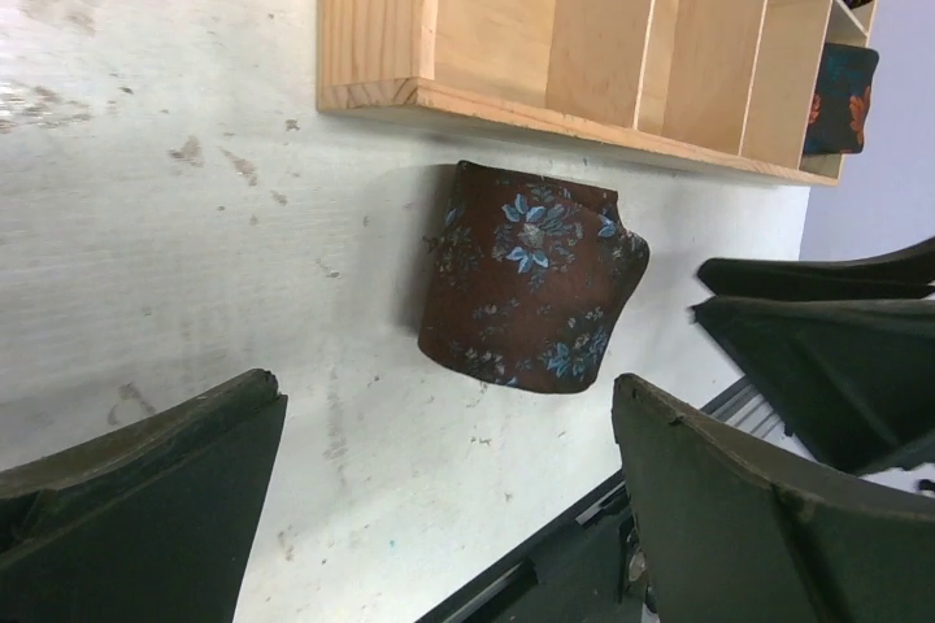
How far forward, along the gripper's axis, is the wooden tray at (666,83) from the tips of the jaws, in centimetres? 22.4 centimetres along the approach axis.
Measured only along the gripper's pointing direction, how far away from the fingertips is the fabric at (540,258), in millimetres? Roughly 52 millimetres ahead of the tips.
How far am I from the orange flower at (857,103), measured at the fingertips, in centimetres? I estimate 39.9 centimetres.
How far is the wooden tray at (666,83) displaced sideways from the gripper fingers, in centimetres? It's 11.8 centimetres to the right.
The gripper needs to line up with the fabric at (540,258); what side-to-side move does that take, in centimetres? 3.0 centimetres to the right, more or less.
